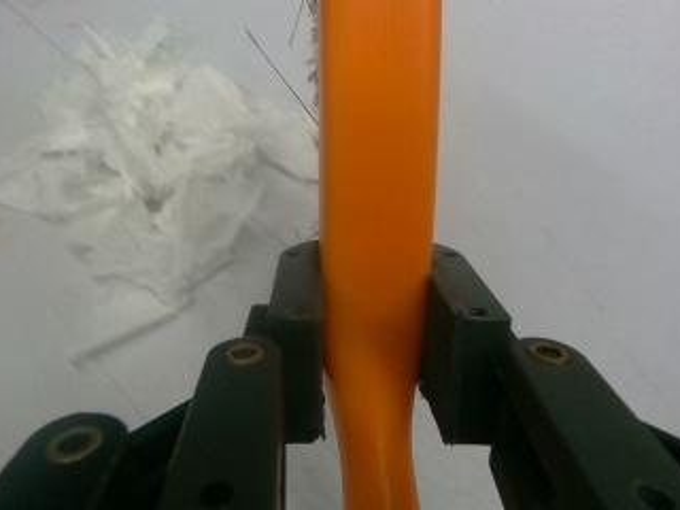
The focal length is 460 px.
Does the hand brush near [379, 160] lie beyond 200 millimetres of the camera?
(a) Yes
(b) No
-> b
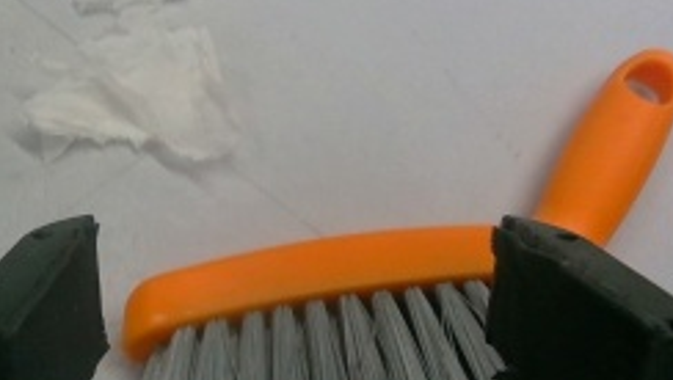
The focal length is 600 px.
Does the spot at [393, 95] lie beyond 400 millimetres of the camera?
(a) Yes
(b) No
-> b
